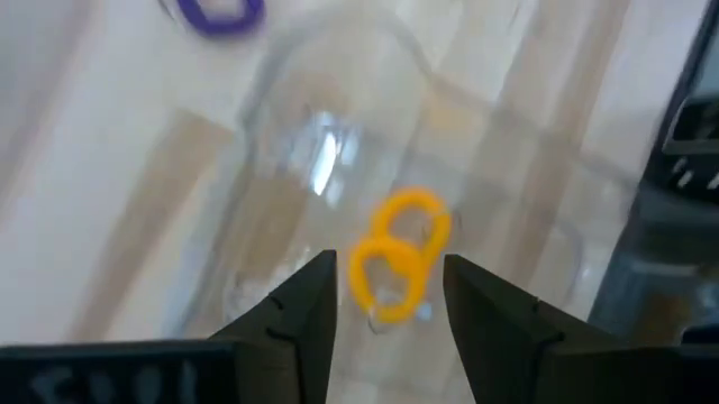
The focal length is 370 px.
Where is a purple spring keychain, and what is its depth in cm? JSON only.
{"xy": [218, 27], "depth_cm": 20.3}
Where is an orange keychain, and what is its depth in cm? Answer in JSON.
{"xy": [410, 258], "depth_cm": 24.3}
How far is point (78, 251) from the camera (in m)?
0.191
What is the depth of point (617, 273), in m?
0.286
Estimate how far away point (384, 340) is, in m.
0.242
